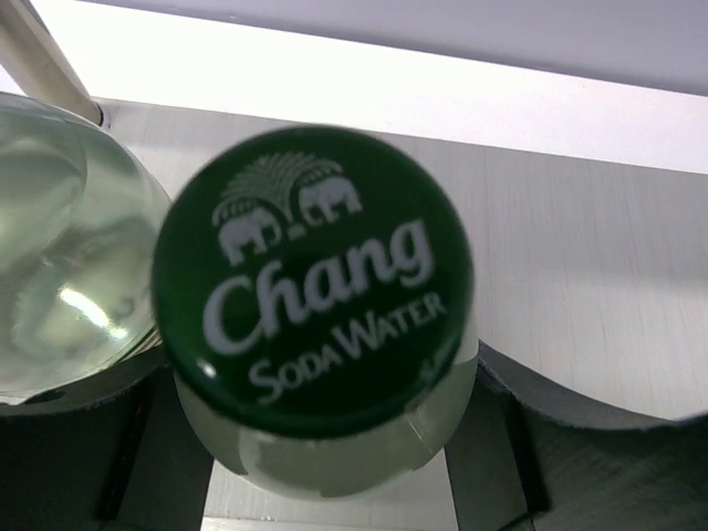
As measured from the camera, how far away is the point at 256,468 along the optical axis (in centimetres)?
8.0

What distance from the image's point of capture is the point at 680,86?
0.36 metres

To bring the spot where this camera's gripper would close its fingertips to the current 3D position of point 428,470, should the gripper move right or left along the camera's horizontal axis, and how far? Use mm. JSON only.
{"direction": "right", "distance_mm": 39}

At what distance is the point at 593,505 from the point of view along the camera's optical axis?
0.05 m

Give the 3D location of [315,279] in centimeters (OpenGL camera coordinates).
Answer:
(-0.6, -0.2, -7.5)

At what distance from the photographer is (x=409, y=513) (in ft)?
0.58

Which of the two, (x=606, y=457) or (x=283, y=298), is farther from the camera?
(x=283, y=298)

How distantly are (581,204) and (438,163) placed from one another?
8.3 centimetres

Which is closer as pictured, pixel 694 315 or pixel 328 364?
pixel 328 364

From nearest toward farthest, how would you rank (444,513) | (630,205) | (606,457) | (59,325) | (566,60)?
(606,457), (59,325), (444,513), (630,205), (566,60)

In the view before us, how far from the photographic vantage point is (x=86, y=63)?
1.046 ft

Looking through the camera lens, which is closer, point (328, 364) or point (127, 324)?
point (328, 364)

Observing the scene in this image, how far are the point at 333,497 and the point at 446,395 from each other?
0.03 meters

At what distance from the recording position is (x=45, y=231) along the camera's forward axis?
8.8 centimetres

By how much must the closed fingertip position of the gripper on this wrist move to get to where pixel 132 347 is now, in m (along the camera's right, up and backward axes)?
(-0.050, -0.003, 0.040)

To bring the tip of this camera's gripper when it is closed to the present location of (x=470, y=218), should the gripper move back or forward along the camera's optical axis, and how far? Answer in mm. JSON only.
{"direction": "forward", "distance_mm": 80}

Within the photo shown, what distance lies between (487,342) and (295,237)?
156 millimetres

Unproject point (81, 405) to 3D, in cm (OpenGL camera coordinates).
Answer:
(-4.2, -2.1, -6.6)

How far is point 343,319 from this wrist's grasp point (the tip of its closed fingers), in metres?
0.08

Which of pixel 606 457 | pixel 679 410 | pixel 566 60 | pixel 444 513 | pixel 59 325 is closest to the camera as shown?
pixel 606 457

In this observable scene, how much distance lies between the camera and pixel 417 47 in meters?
0.35

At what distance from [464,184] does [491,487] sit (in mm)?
180

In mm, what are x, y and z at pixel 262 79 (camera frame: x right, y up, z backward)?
(-68, 144, -329)

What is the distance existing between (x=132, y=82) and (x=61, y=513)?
33.0 cm

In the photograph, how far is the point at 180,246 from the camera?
7.8 cm

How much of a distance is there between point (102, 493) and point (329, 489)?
38 mm

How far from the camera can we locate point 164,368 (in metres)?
0.09
